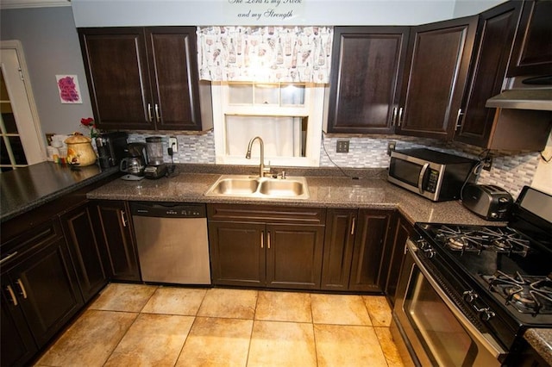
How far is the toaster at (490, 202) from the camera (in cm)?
150.5
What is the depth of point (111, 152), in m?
2.193
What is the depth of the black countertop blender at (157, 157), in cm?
228.3
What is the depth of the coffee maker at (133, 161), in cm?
221.3
